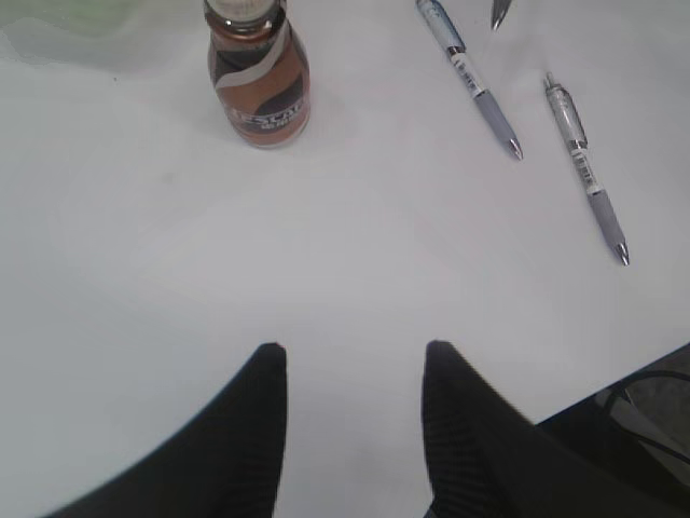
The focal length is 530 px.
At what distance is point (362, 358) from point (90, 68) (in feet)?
0.919

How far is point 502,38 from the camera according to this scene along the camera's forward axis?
399 millimetres

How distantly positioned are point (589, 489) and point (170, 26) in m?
0.401

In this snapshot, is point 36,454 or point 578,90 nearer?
point 36,454

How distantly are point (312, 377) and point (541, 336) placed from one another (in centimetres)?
16.3

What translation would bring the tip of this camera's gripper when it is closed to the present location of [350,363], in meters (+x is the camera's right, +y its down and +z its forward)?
(0.001, 0.052, 0.243)

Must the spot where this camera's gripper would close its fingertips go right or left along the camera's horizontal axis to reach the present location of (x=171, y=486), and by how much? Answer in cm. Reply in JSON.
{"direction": "left", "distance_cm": 2.4}

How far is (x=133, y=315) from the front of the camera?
35.9cm

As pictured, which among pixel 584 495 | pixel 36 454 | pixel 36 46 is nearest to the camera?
pixel 584 495

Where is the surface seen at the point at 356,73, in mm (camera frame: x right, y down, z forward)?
(8, -122, 389)

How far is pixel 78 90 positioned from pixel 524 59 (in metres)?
0.323

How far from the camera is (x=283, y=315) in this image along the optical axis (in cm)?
36.5

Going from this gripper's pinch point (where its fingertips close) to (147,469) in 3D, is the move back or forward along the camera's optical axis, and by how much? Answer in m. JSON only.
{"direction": "back", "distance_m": 0.049}

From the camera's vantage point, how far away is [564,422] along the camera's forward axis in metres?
0.384

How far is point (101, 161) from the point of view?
1.217ft

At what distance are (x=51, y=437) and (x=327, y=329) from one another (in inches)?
7.51

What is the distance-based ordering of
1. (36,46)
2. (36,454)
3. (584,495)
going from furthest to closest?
(36,46) → (36,454) → (584,495)

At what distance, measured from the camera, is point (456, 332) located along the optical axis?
370 millimetres

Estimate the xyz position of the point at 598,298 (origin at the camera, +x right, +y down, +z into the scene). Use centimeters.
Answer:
(17.9, 4.0, 37.9)

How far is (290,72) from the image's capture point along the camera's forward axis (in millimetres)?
291

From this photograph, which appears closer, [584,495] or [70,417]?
[584,495]

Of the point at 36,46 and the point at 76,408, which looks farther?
the point at 36,46

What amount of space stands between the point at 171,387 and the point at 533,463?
32.2cm

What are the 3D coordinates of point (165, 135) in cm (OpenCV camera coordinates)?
(-12.7, -7.5, 37.6)

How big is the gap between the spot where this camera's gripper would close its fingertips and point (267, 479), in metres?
0.029

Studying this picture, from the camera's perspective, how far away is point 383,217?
1.237 ft

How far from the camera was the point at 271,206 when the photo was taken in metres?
0.374
